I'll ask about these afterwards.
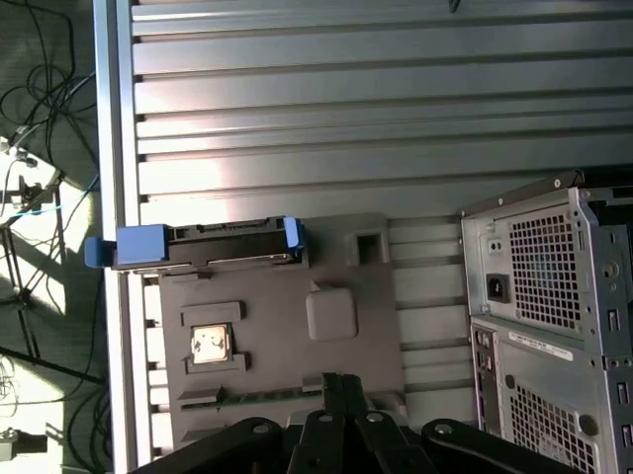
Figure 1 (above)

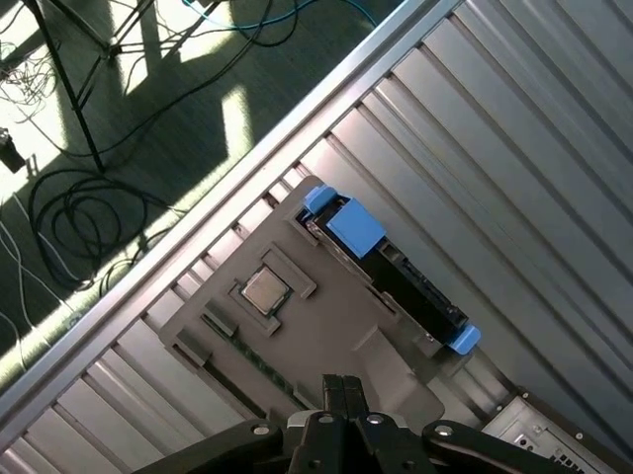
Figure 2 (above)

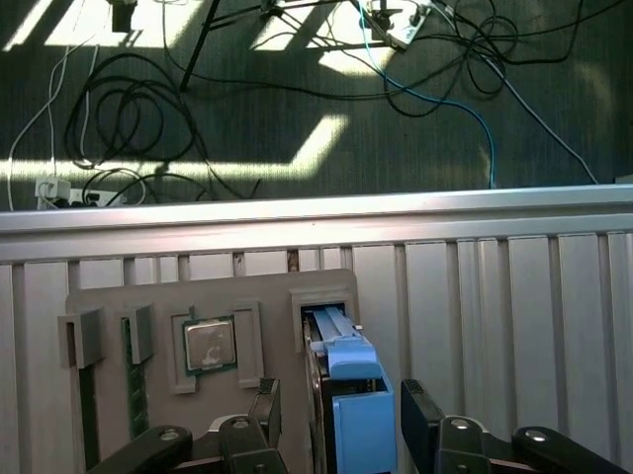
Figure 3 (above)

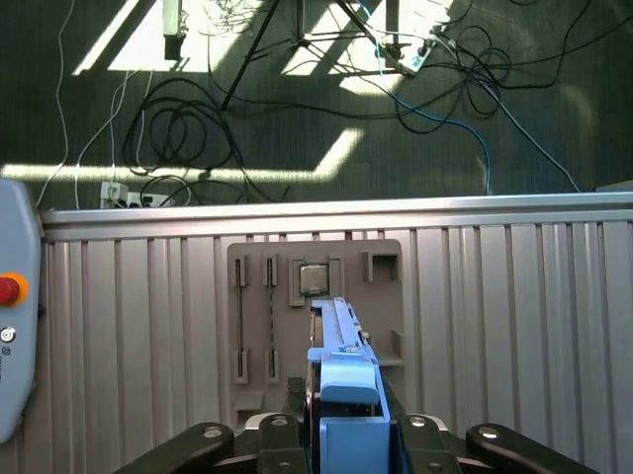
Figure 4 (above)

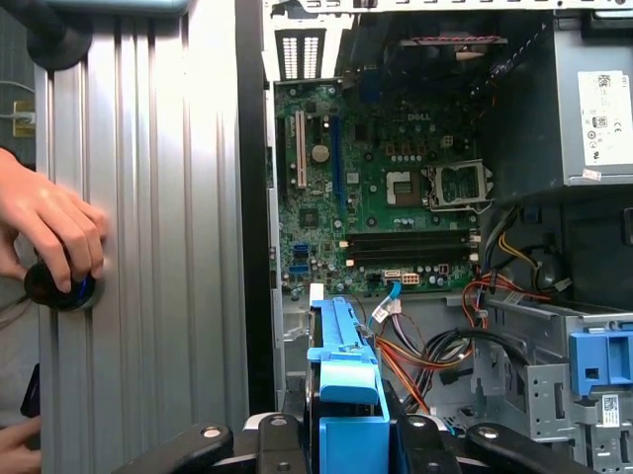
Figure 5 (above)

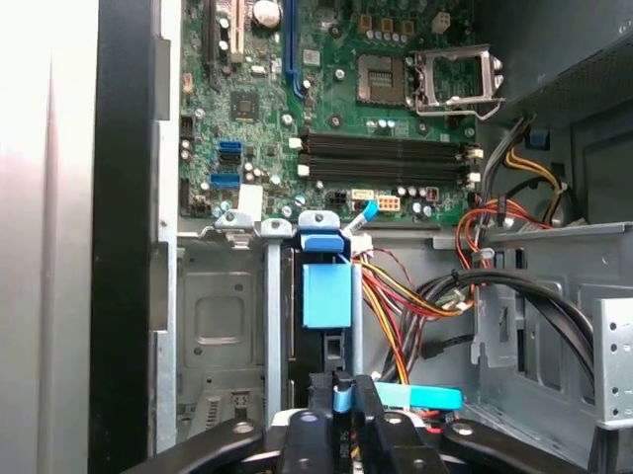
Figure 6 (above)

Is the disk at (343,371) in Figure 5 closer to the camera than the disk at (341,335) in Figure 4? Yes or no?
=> yes
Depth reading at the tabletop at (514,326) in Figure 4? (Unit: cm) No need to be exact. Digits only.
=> 48
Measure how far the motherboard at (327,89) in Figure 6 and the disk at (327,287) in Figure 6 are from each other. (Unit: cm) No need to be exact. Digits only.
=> 21
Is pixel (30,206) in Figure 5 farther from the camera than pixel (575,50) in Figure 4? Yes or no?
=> no
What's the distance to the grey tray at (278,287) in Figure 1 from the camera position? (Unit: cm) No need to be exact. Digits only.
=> 37
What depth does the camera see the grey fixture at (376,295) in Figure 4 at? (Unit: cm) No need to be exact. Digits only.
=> 47
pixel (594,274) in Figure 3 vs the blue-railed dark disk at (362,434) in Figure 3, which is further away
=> pixel (594,274) in Figure 3
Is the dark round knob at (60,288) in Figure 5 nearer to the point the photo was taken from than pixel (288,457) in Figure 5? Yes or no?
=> no
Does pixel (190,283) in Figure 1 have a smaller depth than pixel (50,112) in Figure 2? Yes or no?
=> yes
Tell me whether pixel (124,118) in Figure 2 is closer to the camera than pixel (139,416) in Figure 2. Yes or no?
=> no
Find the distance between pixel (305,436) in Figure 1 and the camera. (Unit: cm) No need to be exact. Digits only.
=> 10
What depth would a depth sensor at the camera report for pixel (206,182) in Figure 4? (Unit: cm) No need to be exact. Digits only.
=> 131
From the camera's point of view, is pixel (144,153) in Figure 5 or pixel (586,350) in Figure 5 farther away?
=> pixel (144,153) in Figure 5
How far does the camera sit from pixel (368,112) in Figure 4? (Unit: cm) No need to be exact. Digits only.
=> 134
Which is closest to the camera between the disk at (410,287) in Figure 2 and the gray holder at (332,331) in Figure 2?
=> disk
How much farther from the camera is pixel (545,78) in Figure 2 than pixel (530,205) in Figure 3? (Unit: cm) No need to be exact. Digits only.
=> 7
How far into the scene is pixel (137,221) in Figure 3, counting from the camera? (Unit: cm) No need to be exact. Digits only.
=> 28
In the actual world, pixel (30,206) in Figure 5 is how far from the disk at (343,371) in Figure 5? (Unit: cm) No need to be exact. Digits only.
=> 41
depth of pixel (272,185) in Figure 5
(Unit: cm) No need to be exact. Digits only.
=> 30
